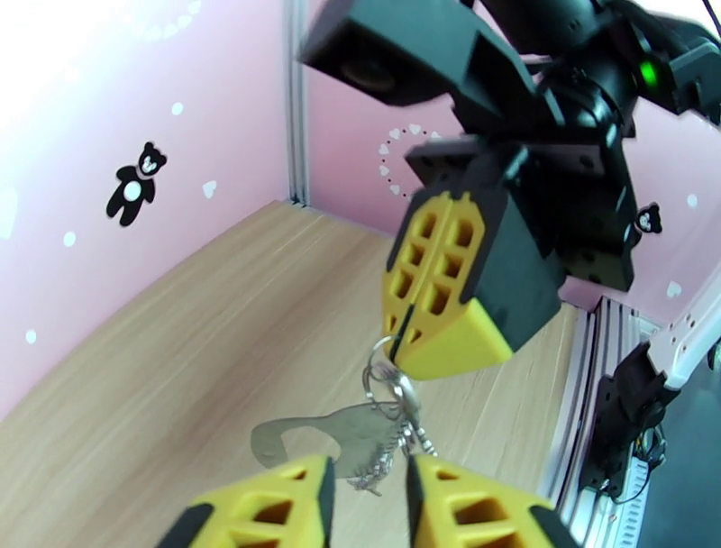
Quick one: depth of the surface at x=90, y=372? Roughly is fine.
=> 18 inches
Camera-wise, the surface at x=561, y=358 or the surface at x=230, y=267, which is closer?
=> The surface at x=561, y=358
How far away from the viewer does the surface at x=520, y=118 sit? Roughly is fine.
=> 5 inches
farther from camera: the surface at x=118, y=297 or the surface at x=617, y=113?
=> The surface at x=118, y=297
